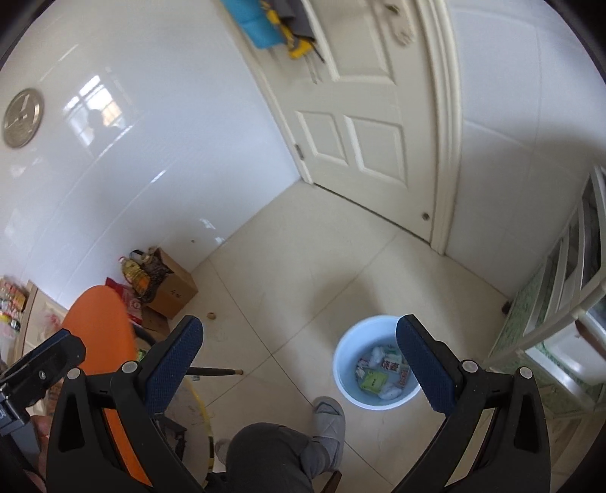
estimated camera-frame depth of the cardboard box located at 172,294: 42.9 in.
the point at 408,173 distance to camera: 29.1 in.
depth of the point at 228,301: 43.7 in.
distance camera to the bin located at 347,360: 24.5 in.
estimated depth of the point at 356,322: 33.2 in.
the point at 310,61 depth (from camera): 25.3 in.
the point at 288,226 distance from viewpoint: 50.3 in.
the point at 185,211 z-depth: 45.3 in.
